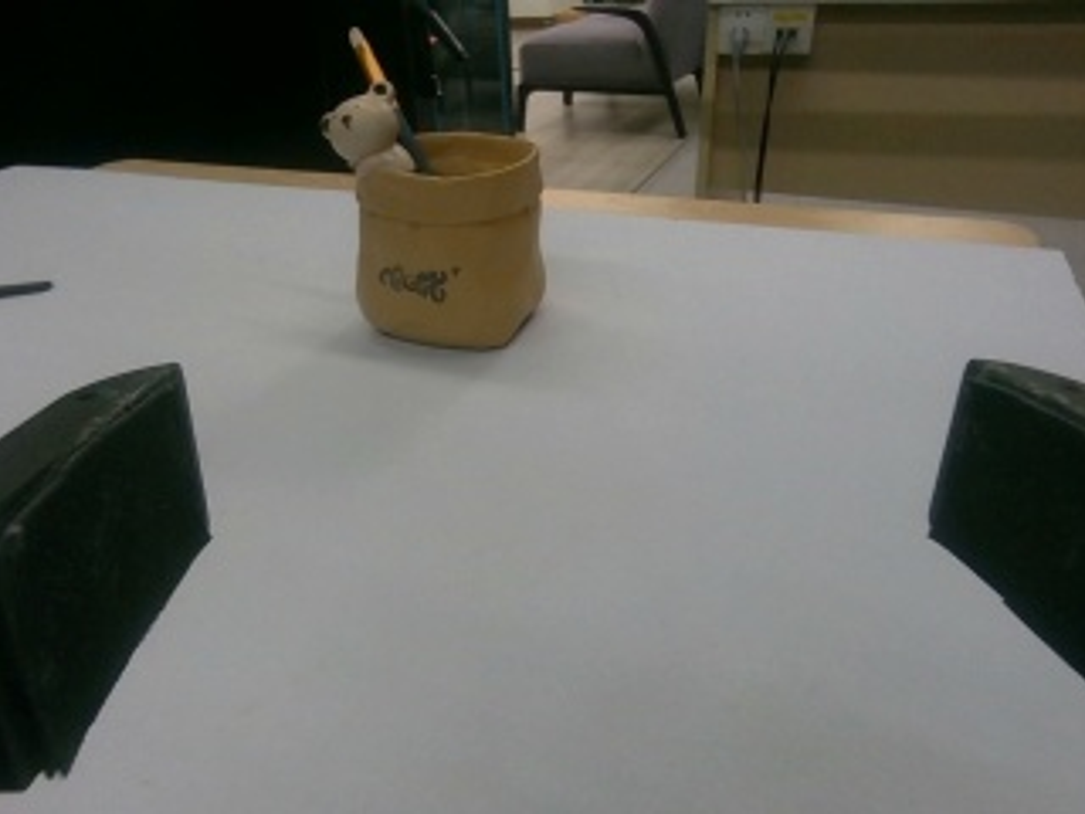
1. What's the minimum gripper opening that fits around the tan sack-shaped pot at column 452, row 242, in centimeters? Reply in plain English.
Width-wise, the tan sack-shaped pot at column 452, row 242 comes in at 7.5 centimeters.
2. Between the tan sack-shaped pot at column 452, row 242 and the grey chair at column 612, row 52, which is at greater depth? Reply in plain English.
Out of the tan sack-shaped pot at column 452, row 242 and the grey chair at column 612, row 52, the one further from the camera is the grey chair.
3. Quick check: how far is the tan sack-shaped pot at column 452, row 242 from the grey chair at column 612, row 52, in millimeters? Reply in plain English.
The distance separating the tan sack-shaped pot at column 452, row 242 and the grey chair at column 612, row 52 is roughly 3282 millimeters.
